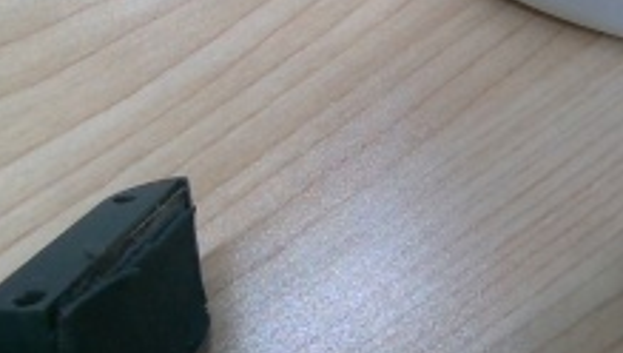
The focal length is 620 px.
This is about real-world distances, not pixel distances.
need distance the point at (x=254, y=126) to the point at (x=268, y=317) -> 0.037 m
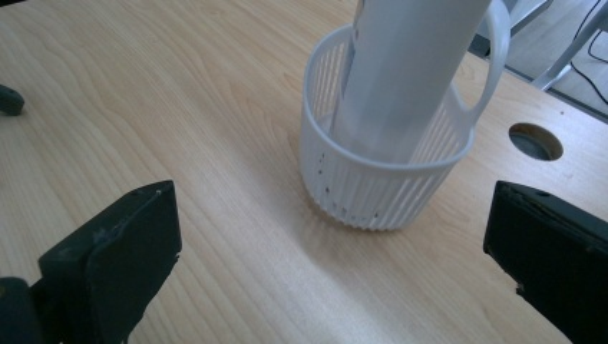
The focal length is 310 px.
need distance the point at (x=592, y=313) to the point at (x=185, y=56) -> 0.376 m
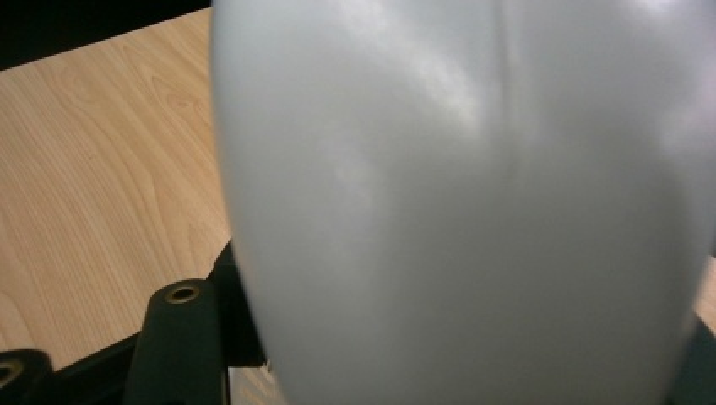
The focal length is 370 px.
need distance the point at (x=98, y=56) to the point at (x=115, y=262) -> 0.274 m
